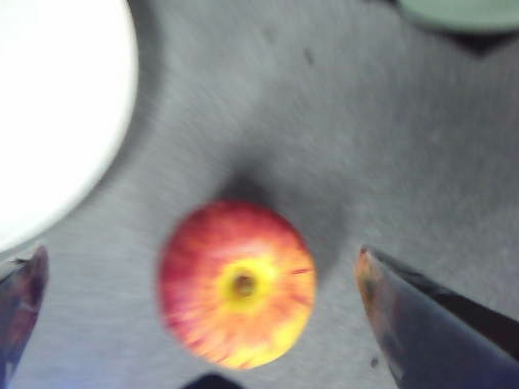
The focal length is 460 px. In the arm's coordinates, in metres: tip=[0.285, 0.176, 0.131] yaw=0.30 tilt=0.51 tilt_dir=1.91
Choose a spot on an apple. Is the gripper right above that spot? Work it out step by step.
Apple: pixel (239, 277)
Going straight down, the gripper lands at: (206, 251)
Gap right in the image ≈ 0.013 m
Gap up in the image ≈ -0.010 m
Image right, in the arm's axes = (cos(yaw), sin(yaw)) = (cos(0.30), sin(0.30)) = (0.955, 0.296)
Image up, in the arm's axes = (-sin(yaw), cos(yaw)) = (-0.296, 0.955)
Move = gap right × image right + gap up × image up = 0.013 × (0.955, 0.296) + (-0.010) × (-0.296, 0.955) = (0.015, -0.006) m
Target = tip + move = (0.285, 0.176) + (0.015, -0.006) = (0.300, 0.170) m
Distance to move = √(0.015² + (-0.006)²) = 0.016 m
Lined up (within 0.02 m)? 0.016 < 0.02, so yes
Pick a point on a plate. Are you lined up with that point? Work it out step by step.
Plate: pixel (6, 58)
Going straight down, the gripper lands at: (206, 251)
Gap right in the image ≈ -0.112 m
Gap up in the image ≈ 0.101 m
Image right, in the arm's axes = (cos(yaw), sin(yaw)) = (cos(0.30), sin(0.30)) = (0.955, 0.296)
Image up, in the arm's axes = (-sin(yaw), cos(yaw)) = (-0.296, 0.955)
Move = gap right × image right + gap up × image up = -0.112 × (0.955, 0.296) + 0.101 × (-0.296, 0.955) = (-0.137, 0.063) m
Target = tip + move = (0.285, 0.176) + (-0.137, 0.063) = (0.148, 0.239) m
Distance to move = √((-0.137)² + 0.063²) = 0.151 m
Lined up (within 0.02 m)? 0.151 ≥ 0.02, so no
